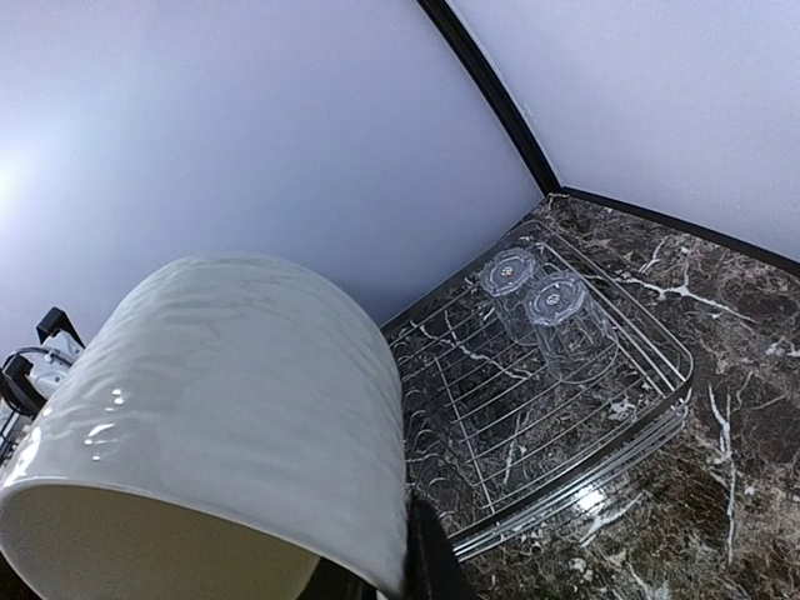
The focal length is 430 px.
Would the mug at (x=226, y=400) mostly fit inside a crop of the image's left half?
Yes.
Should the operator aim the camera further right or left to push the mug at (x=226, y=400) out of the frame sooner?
Right.
